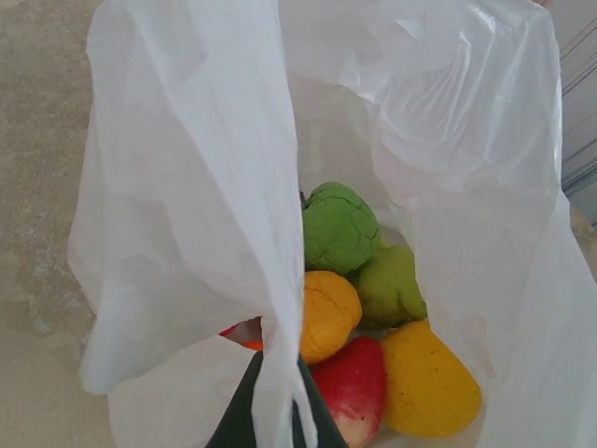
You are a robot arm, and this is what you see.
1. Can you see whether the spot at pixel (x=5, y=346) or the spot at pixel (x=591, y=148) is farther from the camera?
the spot at pixel (x=591, y=148)
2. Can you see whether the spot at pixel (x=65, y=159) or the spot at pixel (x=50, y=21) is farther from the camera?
the spot at pixel (x=50, y=21)
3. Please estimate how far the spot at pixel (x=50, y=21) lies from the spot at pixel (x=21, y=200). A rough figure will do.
0.20 meters
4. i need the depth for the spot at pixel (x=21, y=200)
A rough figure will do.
0.31 meters
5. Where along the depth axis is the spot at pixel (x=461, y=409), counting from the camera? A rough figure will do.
0.28 meters
